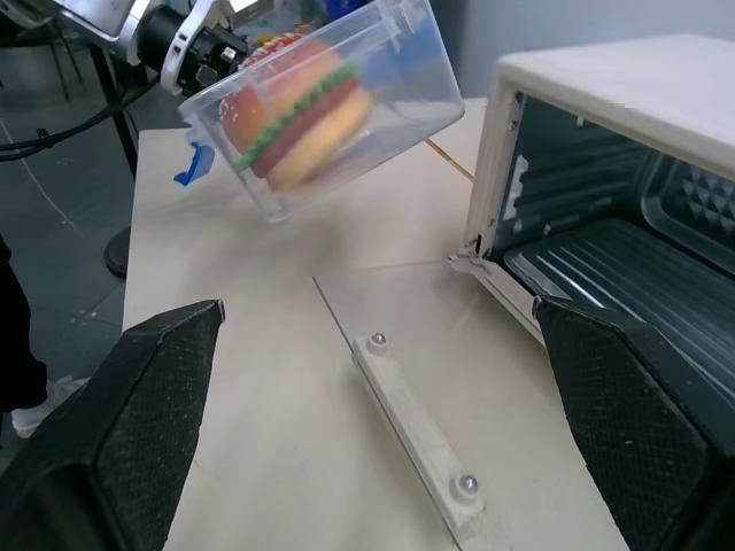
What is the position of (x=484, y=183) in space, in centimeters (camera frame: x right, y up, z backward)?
(9.1, 6.6, -33.3)

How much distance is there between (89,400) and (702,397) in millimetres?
83

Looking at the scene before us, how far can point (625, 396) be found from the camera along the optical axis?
70mm

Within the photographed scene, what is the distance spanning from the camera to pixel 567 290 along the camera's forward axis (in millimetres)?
329

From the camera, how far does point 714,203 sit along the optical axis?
1.197 ft

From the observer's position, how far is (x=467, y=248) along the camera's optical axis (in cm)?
36.9

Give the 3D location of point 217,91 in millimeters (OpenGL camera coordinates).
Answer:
(-78, 99, -247)

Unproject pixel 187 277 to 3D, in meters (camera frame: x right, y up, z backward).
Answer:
(-0.149, -0.004, -0.393)

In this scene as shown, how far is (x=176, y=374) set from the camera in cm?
7.6

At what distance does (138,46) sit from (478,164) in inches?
10.66

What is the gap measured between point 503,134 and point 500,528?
9.34 inches

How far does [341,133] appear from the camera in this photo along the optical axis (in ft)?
0.879

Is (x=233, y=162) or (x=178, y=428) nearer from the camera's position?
(x=178, y=428)

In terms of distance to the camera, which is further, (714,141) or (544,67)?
(544,67)

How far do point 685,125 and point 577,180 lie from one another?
0.551 feet

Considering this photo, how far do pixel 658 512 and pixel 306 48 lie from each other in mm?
252

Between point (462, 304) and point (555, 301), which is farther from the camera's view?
point (462, 304)

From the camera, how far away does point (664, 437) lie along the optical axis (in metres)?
0.062

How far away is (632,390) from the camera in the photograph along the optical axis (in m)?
0.069

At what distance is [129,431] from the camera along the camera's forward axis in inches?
2.38

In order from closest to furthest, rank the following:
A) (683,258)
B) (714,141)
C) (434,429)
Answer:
(714,141), (434,429), (683,258)

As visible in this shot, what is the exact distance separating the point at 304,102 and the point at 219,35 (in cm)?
13.5

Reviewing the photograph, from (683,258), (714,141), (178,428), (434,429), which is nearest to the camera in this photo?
(178,428)
